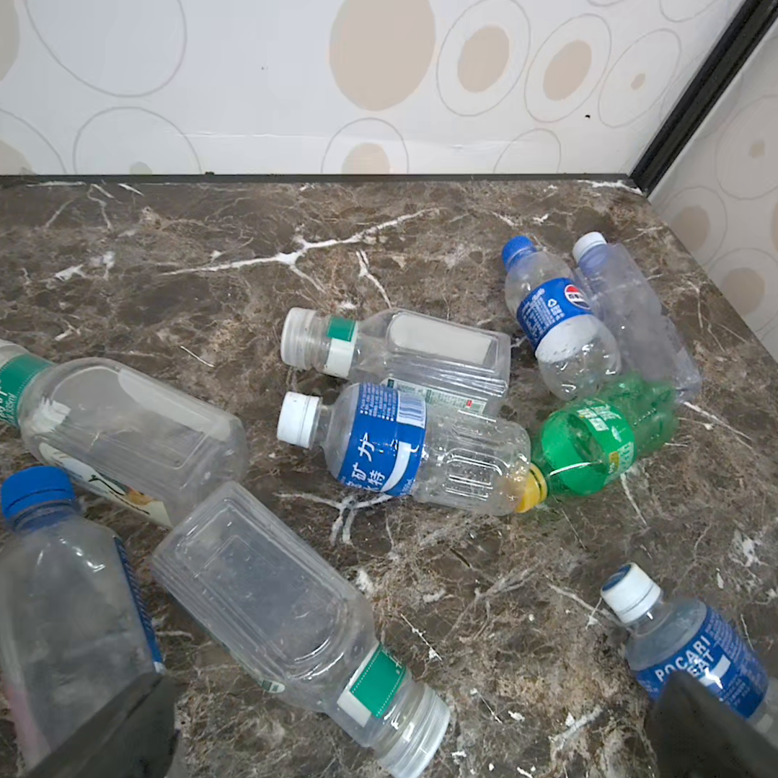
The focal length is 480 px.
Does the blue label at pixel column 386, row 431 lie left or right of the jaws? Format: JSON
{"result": "left"}
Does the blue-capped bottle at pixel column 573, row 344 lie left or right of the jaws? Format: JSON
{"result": "right"}
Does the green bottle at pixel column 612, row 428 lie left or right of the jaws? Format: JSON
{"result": "right"}
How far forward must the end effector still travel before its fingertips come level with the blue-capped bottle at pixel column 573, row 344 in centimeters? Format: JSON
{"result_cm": 31.2}
